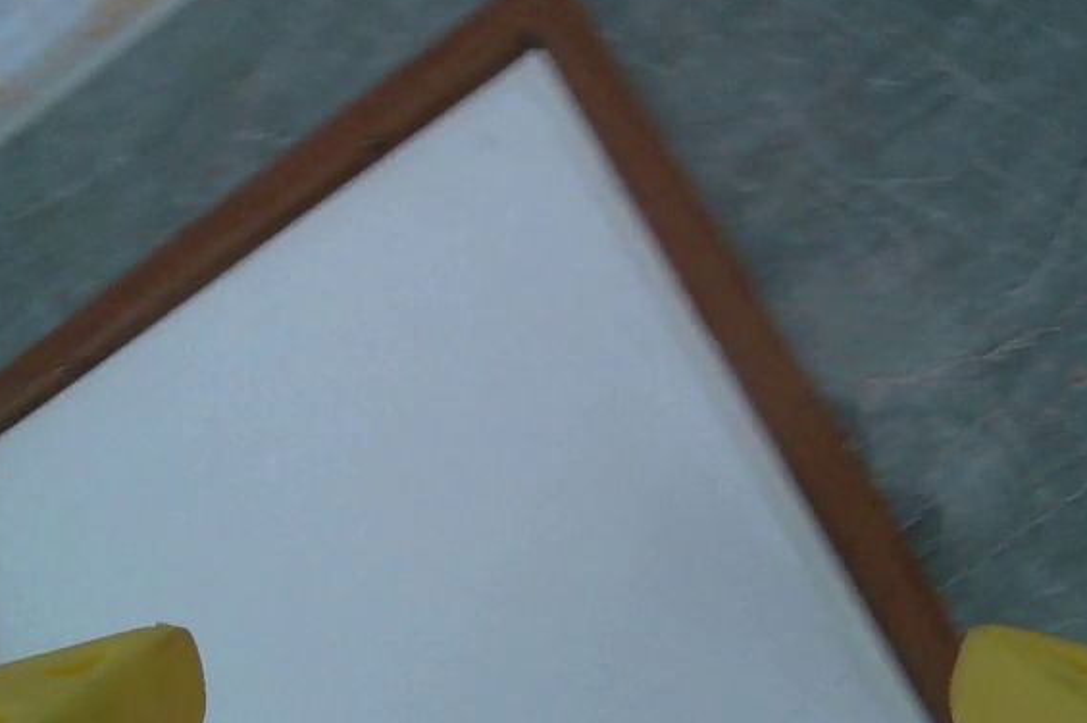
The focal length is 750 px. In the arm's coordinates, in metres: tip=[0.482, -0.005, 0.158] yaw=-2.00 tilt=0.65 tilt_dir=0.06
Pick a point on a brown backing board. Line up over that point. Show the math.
Brown backing board: at (539, 12)
Spot straight below the gripper: (729, 549)
Error right in the image ≈ -0.055 m
Error up in the image ≈ 0.168 m
Image right, in the arm's axes = (cos(yaw), sin(yaw)) = (cos(-2.00), sin(-2.00)) = (-0.416, -0.909)
Image up, in the arm's axes = (-sin(yaw), cos(yaw)) = (0.909, -0.416)
Move = error right * image right + error up * image up = -0.055 * (-0.416, -0.909) + 0.168 * (0.909, -0.416) = (0.176, -0.020) m
Goal = tip + move = (0.482, -0.005) + (0.176, -0.020) = (0.658, -0.025) m
Distance to move = sqrt(0.176^2 + (-0.020)^2) = 0.177 m
Lined up before moving (within 0.02 m)? 0.177 >= 0.02, so no
